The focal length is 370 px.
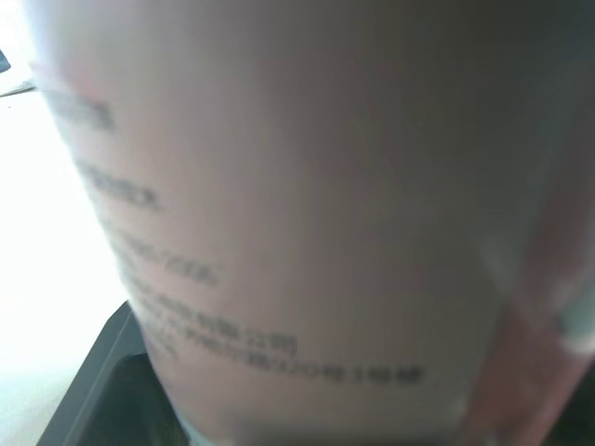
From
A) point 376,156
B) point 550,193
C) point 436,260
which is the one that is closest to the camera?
point 376,156

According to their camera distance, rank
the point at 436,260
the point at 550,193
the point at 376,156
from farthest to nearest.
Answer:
the point at 436,260, the point at 550,193, the point at 376,156

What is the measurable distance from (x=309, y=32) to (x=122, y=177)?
0.135 ft

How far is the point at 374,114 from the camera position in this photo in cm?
4.9

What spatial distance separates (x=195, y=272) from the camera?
6.3cm

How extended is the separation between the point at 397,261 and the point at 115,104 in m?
0.053

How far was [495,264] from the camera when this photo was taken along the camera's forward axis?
11.3 centimetres

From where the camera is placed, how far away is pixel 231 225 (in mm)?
59

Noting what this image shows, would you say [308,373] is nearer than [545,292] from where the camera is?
Yes

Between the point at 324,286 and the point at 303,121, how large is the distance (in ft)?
0.082

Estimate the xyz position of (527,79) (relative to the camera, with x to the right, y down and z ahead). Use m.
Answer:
(0.033, -0.021, 0.052)

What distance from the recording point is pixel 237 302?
6.2cm

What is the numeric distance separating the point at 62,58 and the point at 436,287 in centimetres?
10.7

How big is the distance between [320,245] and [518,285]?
3.23 inches

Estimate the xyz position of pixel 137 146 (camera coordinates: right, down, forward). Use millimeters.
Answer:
(-27, -13, 61)

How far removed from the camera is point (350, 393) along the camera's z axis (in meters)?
0.075

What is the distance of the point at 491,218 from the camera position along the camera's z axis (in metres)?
0.091

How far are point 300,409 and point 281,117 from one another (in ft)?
0.199

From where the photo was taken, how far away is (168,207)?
62 mm

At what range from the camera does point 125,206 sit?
2.66 inches

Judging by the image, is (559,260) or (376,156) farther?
(559,260)

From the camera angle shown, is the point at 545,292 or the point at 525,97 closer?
the point at 525,97

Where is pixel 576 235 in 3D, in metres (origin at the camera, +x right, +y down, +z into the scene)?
(0.069, 0.003, 0.089)
